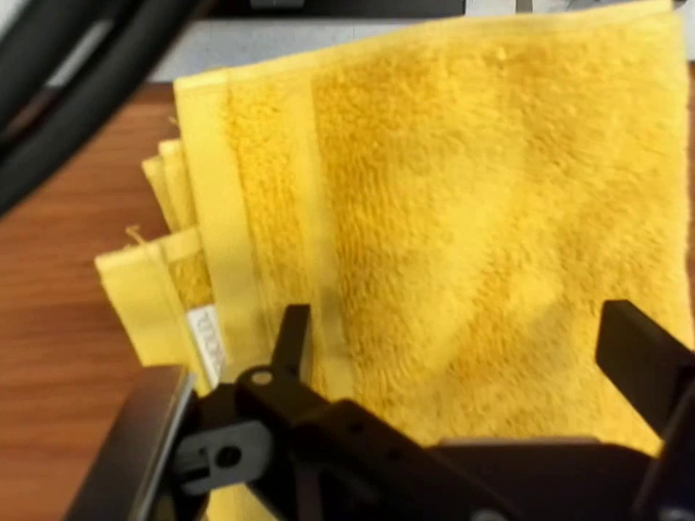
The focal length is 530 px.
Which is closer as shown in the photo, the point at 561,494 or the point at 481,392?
the point at 561,494

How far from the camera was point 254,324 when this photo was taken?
0.534 ft

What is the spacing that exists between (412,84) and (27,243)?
0.12 meters

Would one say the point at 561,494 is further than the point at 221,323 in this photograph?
No

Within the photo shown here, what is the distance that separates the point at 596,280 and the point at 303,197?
97 mm

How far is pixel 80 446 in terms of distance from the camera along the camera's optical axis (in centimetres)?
17.5

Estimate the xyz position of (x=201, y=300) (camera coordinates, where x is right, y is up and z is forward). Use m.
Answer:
(-0.044, -0.012, 0.162)

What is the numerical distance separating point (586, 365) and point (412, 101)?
10.1cm

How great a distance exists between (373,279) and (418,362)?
0.03 m

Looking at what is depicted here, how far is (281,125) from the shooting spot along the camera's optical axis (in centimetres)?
16.0

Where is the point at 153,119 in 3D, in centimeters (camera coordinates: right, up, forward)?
(-5.8, 4.2, 16.3)

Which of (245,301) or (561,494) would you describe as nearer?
(561,494)

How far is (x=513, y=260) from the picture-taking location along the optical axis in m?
0.17

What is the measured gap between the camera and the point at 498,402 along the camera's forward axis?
0.17 metres

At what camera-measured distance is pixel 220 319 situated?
6.36 inches

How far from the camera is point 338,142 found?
16.0cm

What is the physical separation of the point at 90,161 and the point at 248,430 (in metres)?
0.10

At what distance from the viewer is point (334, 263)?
0.16m

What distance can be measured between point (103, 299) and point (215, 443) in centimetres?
8.6

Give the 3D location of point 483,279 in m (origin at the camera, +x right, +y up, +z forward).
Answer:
(0.043, -0.006, 0.166)

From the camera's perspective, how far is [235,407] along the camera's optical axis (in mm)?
115
